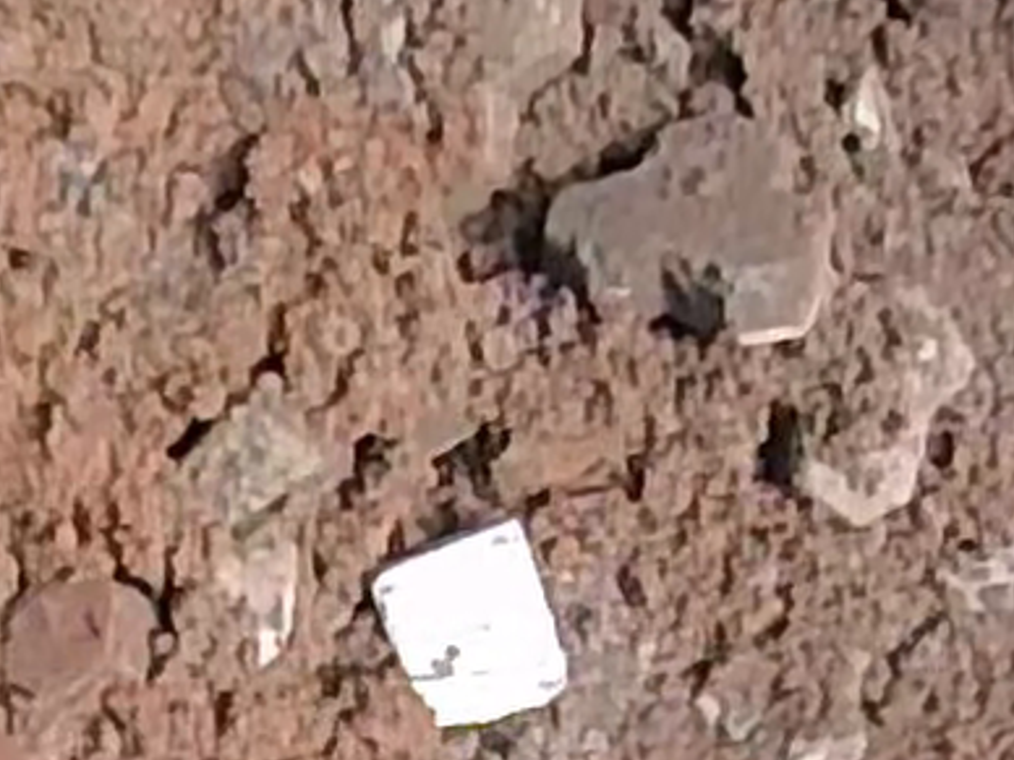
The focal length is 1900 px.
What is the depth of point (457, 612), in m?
1.119
